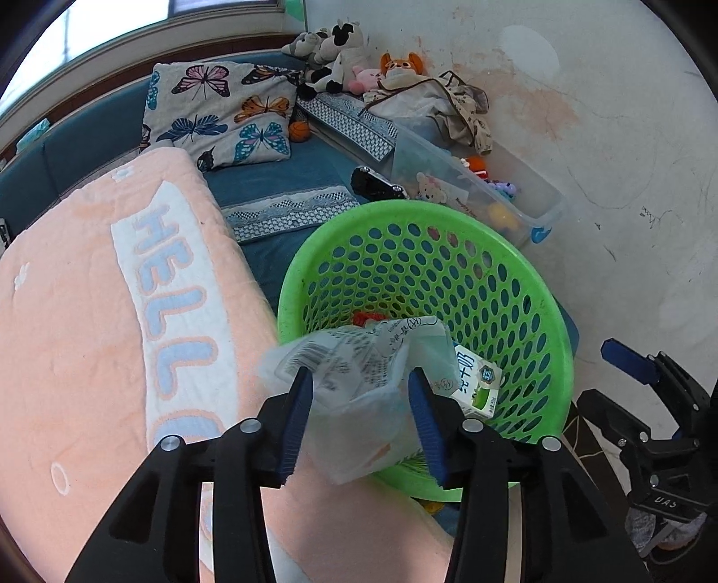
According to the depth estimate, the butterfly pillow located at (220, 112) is 0.689 meters from the camera.
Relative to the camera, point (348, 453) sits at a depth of 0.124 meters.
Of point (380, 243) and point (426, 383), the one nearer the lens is point (426, 383).
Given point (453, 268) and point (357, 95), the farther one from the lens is point (357, 95).
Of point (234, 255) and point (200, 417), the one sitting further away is point (234, 255).
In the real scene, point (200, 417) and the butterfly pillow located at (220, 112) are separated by 0.983 meters, point to point.
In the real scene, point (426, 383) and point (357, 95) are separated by 1.034 meters, point to point.
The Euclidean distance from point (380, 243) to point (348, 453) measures 0.211 meters.
